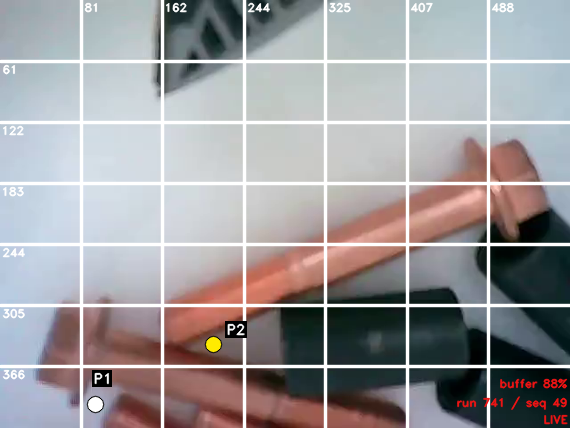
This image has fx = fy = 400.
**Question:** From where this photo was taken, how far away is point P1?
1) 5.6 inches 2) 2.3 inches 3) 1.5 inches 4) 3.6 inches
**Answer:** 1) 5.6 inches

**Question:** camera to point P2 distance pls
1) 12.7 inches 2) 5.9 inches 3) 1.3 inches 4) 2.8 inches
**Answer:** 2) 5.9 inches

